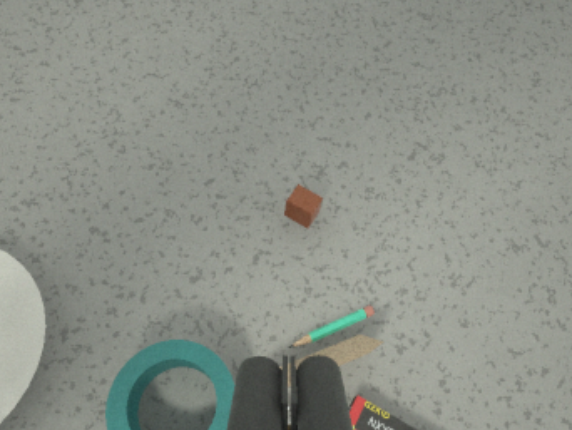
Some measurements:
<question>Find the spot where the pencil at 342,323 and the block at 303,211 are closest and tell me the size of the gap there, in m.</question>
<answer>0.11 m</answer>
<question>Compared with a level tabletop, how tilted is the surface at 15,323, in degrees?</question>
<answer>22°</answer>
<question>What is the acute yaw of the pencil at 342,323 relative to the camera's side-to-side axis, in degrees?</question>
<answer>25°</answer>
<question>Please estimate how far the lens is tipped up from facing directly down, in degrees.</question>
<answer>26°</answer>
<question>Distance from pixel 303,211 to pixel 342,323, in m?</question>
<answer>0.12 m</answer>
